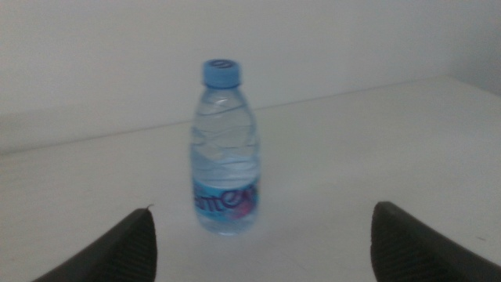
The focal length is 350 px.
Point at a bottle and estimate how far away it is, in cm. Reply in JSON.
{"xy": [236, 206], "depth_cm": 33.4}
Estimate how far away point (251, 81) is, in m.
0.57
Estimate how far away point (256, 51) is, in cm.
54.4
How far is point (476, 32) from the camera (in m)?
0.73
